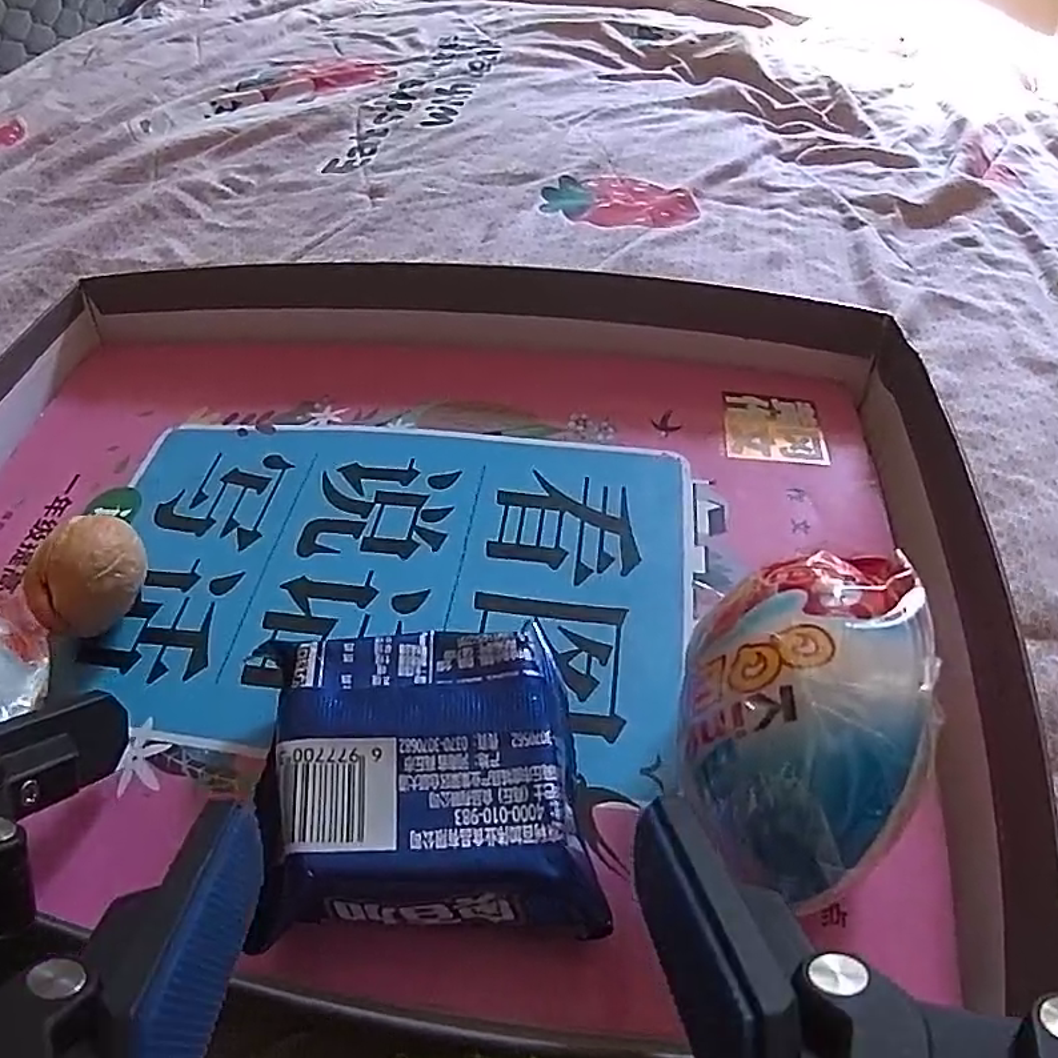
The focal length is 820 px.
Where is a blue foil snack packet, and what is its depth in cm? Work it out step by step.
Pixel: (428, 780)
Endpoints: (262, 791), (578, 779)
Size in pixels = sqrt((578 - 262)^2 + (791 - 779)^2) = 316 px
Physical size: about 5.7 cm
Distance = focal length * physical size / size in pixels = 820 * 5.7 / 316 = 14.8 cm
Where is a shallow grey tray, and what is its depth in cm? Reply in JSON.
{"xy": [969, 527], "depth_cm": 17.4}
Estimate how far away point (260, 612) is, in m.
0.203
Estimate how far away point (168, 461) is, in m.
0.247
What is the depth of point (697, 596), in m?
0.198
